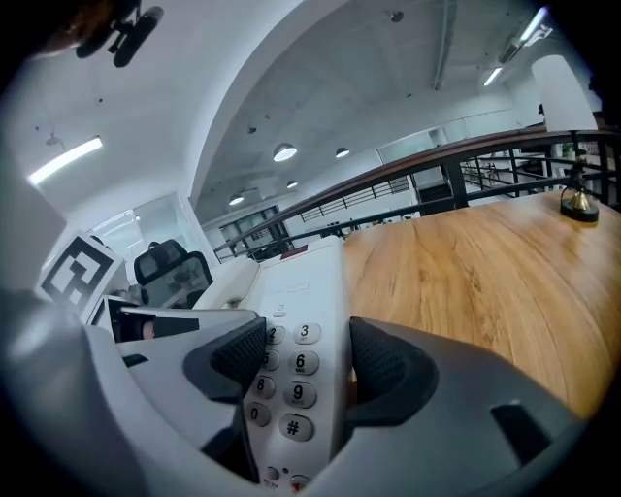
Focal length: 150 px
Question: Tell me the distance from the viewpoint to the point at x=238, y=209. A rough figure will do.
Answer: 558 centimetres

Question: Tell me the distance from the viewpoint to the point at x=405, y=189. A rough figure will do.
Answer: 496 centimetres

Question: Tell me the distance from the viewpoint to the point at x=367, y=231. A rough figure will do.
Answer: 59 centimetres

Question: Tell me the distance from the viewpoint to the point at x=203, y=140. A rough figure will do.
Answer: 124 centimetres

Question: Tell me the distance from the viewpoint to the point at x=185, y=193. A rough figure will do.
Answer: 224 centimetres

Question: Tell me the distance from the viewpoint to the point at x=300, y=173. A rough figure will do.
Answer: 669 centimetres

